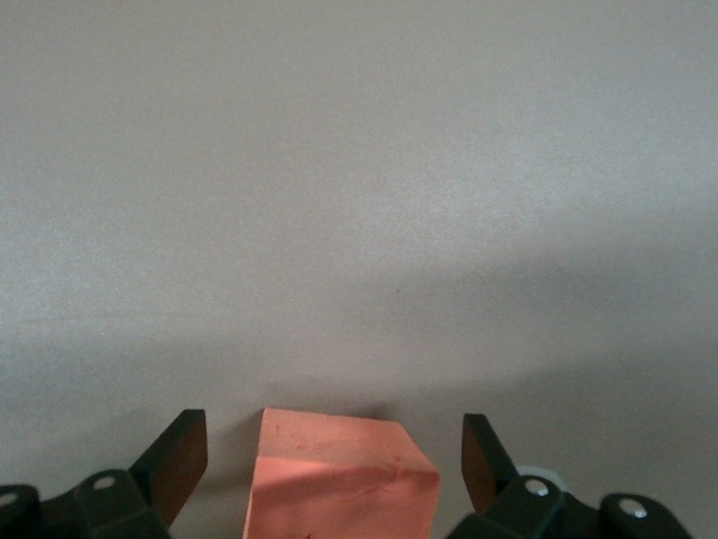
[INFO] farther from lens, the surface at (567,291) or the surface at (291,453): The surface at (567,291).
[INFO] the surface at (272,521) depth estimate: 5.2 inches.
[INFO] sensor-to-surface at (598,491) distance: 8.4 inches.
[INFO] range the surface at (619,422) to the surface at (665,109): 6.5 inches.
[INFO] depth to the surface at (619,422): 8.5 inches.
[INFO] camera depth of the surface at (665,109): 8.9 inches.
